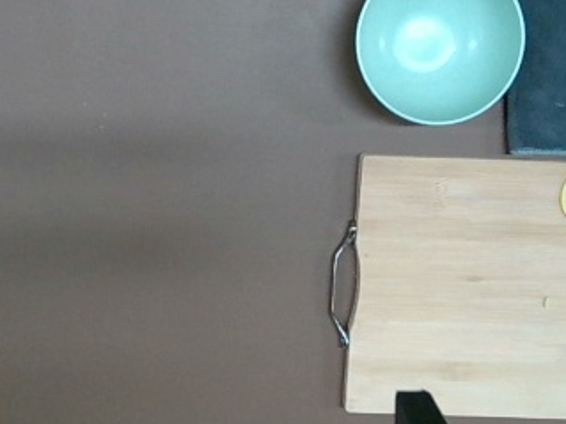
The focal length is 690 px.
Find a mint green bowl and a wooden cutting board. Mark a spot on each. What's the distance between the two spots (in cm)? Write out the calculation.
Mint green bowl: pixel (439, 39), depth: about 57.6 cm
Wooden cutting board: pixel (487, 300), depth: about 60.9 cm
Gap in the image plane: about 23.2 cm
Depth gap = 60.9 - 57.6 = 3.3 cm
Straight-line distance = sqrt(gap in the image plane^2 + depth gap^2) = sqrt(23.2^2 + 3.3^2) = 23.4 cm
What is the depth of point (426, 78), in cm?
57.7
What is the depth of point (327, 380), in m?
0.626
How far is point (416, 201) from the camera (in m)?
0.597
